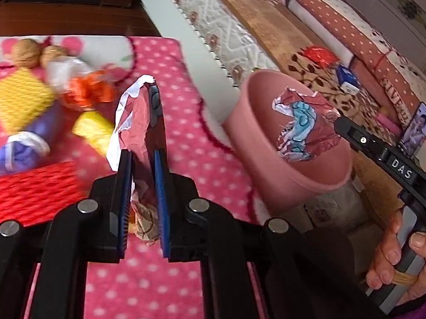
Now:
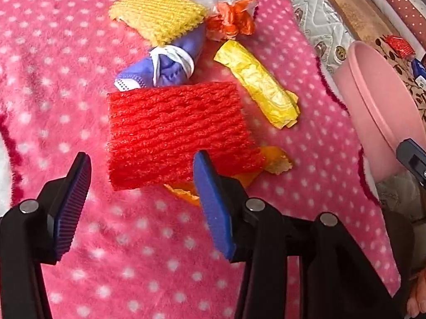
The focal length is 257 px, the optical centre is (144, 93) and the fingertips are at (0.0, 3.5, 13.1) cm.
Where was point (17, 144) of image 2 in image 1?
out of view
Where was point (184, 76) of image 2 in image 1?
[38, 157]
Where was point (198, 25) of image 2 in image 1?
[47, 108]
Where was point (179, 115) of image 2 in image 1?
[21, 199]
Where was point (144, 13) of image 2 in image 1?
[3, 102]
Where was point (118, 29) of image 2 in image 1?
out of view
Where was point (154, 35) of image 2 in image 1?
[8, 125]
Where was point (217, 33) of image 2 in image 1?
[76, 105]
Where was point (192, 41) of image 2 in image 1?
[44, 123]
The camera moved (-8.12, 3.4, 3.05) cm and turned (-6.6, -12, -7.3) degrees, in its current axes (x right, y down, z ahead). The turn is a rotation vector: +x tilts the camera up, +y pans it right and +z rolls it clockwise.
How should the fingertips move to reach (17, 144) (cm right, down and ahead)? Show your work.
In image 1: out of view, so can't triangulate
Depth by eye ≈ 15.0 cm
Right of the camera ≈ -8.3 cm
Down from the camera ≈ 3.3 cm
Offset = (right, down, depth) − fingertips = (-8.3, 3.3, 15.0) − (0.0, 3.5, 13.1) = (-8.3, -0.2, 1.9) cm
Between the fingers? no
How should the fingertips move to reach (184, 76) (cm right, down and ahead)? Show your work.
In image 1: (38, 157)
Lens distortion: too large to triangulate
Depth by eye ≈ 19.1 cm
Right of the camera = (x − centre x) × depth / focal length = (184 − 144) × 19.1 / 257 = 3.0 cm
Down from the camera = (y − centre y) × depth / focal length = (76 − 93) × 19.1 / 257 = -1.3 cm
Offset = (right, down, depth) − fingertips = (3.0, -1.3, 19.1) − (0.0, 3.5, 13.1) = (3.0, -4.8, 6.0) cm
Between the fingers? no
